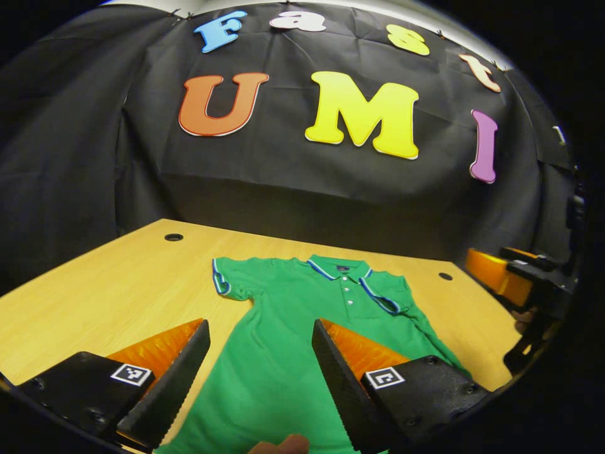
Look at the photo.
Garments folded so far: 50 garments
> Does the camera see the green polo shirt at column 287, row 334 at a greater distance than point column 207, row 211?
No
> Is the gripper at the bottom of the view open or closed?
It is open, with a clear gap between its two fingers.
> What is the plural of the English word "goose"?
The plural of "goose" is "geese".
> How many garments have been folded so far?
50 garments have been folded so far.
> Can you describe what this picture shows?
A wide-angle view from a gripper shows a green polo shirt laid out on a light wooden table, with a black cloth backdrop carrying colourful letters behind it.
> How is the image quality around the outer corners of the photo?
The corners are dark, as the wide-angle lens gives the picture a rounded, curved edge.
